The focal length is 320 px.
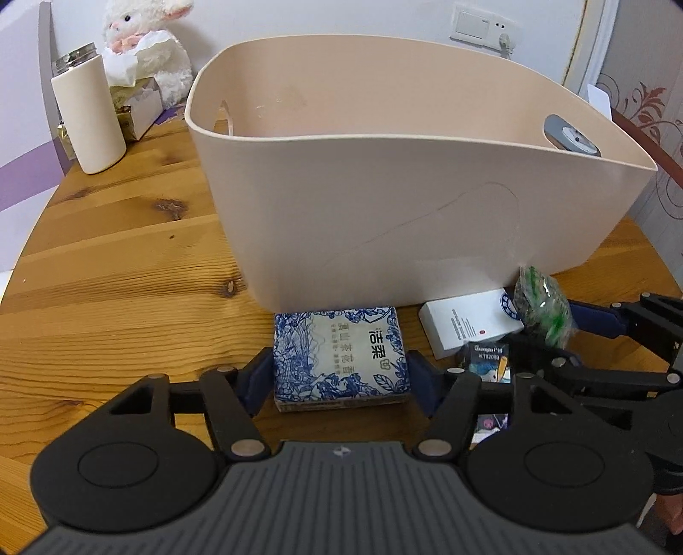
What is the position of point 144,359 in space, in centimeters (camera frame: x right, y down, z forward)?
(-11.7, 4.8, 15.7)

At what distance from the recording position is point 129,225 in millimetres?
224

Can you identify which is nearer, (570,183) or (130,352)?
(570,183)

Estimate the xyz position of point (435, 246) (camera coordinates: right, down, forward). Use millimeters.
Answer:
(40, -14, 132)

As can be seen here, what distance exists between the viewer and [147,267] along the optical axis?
0.651ft

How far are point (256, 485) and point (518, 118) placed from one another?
0.36m

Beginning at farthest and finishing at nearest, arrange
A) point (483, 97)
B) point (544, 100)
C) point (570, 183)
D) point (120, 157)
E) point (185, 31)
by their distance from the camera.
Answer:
point (185, 31) → point (120, 157) → point (483, 97) → point (544, 100) → point (570, 183)

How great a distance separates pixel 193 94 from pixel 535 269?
0.661 feet

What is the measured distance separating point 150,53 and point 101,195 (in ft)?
0.78

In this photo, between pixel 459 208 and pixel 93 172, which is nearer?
pixel 459 208

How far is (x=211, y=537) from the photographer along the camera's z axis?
0.03 metres

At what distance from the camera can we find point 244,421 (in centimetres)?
7.0

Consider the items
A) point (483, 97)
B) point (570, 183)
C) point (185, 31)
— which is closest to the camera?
point (570, 183)

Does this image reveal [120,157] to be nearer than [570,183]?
No

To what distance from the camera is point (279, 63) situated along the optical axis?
214 mm

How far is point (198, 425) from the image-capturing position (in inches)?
5.33

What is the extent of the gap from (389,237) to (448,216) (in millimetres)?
25

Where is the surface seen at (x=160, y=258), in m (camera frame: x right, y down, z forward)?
(-0.133, -0.014, 0.204)

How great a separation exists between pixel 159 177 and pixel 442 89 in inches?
11.42

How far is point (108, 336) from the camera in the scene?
163mm

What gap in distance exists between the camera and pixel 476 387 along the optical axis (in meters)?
0.09

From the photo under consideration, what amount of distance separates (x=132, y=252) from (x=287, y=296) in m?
0.15

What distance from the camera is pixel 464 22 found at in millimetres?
464
